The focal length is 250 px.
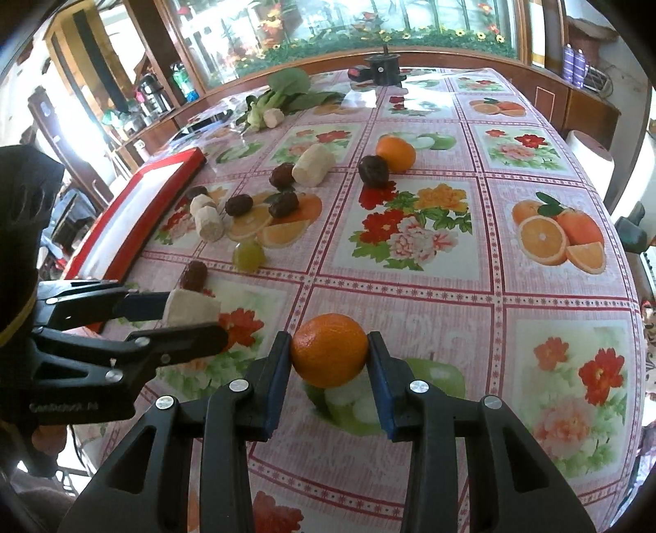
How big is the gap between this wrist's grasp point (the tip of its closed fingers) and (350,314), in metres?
0.025

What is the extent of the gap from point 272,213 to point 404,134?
17.7 cm

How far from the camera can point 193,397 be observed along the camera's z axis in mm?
135

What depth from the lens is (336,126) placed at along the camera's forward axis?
28.7 cm

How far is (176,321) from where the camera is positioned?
12.1 cm

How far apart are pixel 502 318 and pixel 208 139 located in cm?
52.7

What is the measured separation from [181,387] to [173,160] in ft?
1.218

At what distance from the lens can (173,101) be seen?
1141 millimetres

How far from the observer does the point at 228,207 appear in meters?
0.218

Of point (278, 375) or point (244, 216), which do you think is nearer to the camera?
point (278, 375)

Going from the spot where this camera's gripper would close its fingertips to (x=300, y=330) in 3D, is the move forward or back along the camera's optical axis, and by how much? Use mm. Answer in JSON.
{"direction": "back", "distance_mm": 19}

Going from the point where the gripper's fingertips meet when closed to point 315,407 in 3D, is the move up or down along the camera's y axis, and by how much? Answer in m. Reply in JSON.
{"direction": "down", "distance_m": 0.034}

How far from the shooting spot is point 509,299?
119 millimetres

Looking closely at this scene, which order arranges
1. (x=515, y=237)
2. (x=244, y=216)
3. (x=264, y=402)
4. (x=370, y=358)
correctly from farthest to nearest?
1. (x=244, y=216)
2. (x=515, y=237)
3. (x=370, y=358)
4. (x=264, y=402)

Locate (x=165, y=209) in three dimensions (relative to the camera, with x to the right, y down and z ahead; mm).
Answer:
(-212, -85, 278)

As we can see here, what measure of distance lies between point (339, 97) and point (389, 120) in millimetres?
148

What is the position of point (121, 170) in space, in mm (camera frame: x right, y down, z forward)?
(-1815, -917, 1543)

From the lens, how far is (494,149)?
7.50 inches

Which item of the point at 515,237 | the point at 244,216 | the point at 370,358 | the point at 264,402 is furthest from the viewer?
the point at 244,216

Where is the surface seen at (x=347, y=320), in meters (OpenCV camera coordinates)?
(0.009, 0.021, 0.109)

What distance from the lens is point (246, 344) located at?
0.496ft

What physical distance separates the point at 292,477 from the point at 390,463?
50 millimetres

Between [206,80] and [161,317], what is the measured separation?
5.362ft

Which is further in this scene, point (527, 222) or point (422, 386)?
point (527, 222)

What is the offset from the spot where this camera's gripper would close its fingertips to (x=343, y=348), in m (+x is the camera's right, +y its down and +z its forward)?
(0.006, -0.006, -0.030)

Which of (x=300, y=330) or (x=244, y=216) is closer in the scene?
(x=300, y=330)

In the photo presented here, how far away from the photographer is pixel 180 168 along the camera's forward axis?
280 mm
